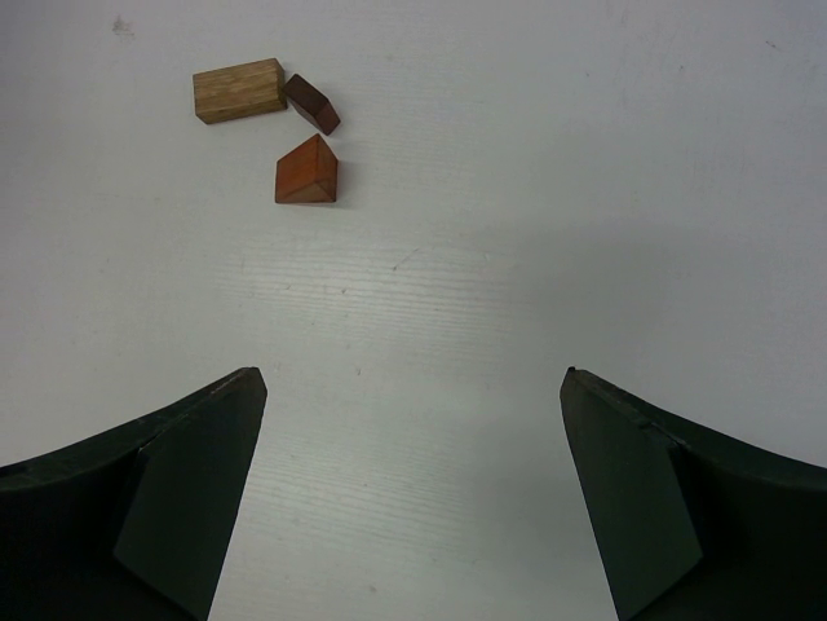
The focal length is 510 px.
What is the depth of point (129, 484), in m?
0.08
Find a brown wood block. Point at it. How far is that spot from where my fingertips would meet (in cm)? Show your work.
Where the fingertips would meet: at (409, 379), depth ≈ 14.9 cm
Brown wood block: at (248, 89), depth ≈ 32.9 cm
Forward = object depth − fingertip depth = 32.9 − 14.9 = 18.0 cm
Right of the fingertips ≈ -10.4 cm
Down from the fingertips ≈ -16.3 cm
Straight-line distance = √(forward² + right² + down²) = √(18.0² + (-10.4)² + (-16.3)²) = 26.4 cm
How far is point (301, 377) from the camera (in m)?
0.32
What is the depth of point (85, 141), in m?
0.36
